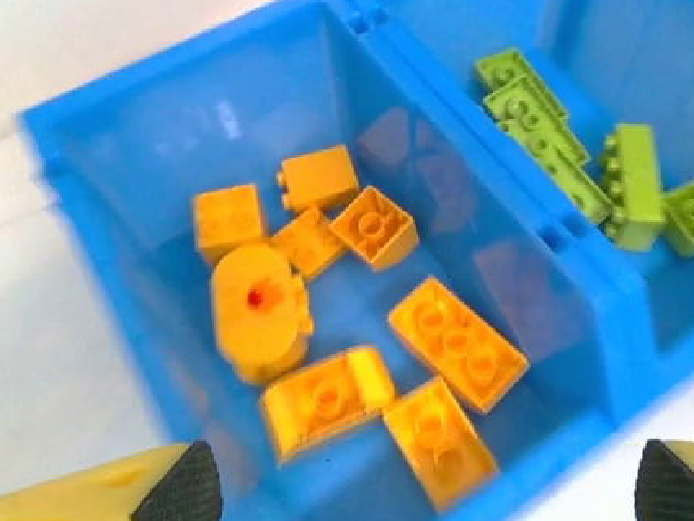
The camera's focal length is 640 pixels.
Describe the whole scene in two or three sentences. Two blue bins sit side by side on a pale surface, one holding yellow-orange toy bricks and the other holding green ones. One of the yellow pieces has a rounded shape and a small red mark on it. Parts of a gripper can be seen at the lower left and lower right edges of the photo.
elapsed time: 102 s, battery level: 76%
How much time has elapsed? The elapsed time is 102 s.
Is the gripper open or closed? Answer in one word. Open
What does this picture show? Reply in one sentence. It shows yellow-orange toy bricks in a blue bin, with green toy bricks in another blue bin beside it.
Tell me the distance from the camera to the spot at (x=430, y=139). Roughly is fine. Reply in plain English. Measured from the camera, the spot at (x=430, y=139) is 0.27m away.
